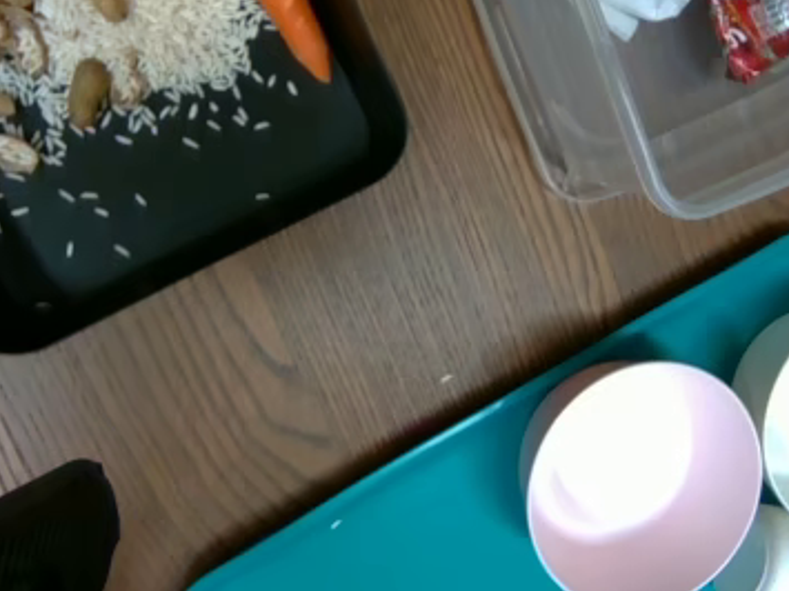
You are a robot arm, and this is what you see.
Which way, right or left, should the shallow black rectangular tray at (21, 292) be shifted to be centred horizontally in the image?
right

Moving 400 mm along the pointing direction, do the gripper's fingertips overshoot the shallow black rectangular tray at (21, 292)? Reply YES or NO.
YES

